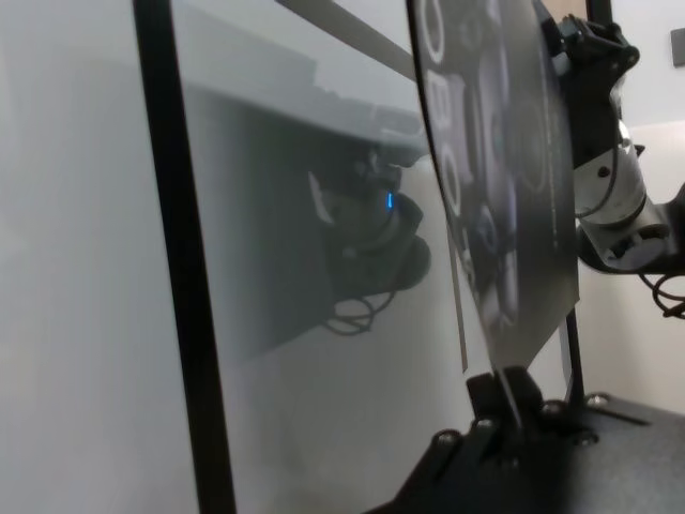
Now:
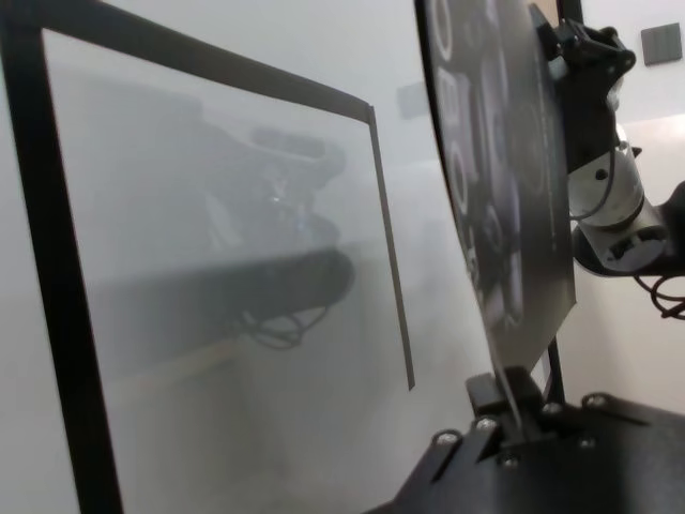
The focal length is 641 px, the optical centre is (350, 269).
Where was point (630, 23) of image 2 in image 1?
[660, 22]
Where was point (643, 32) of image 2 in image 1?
[673, 33]
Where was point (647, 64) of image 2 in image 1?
[675, 65]
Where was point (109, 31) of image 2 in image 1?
out of view
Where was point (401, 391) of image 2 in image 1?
[457, 374]
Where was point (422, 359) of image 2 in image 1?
[473, 343]
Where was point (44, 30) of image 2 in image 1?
out of view
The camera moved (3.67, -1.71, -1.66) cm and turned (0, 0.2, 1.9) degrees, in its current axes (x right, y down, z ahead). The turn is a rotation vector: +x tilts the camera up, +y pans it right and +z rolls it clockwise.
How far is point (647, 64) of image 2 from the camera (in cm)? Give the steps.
Match in image 1: (675, 65)
Lens distortion: small
With the camera's turn undone = (675, 65) rotated by (0, -0.2, -1.9) degrees = (665, 55)
Disparity in x = 665 − 647 = 18 px
Pixels from centre = 665 − 350 = 315 px
Depth = (focal length × move right − pixels from centre × move ahead) / disparity = (641 × 3.67 − 315 × (-1.66)) / 18 = (2352.47 − (-522.9)) / 18 = 2875.37 / 18 = 159.7 cm
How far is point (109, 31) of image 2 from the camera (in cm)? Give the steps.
Match in image 1: out of view, so can't triangulate
Estimated depth ≈ 21.9 cm
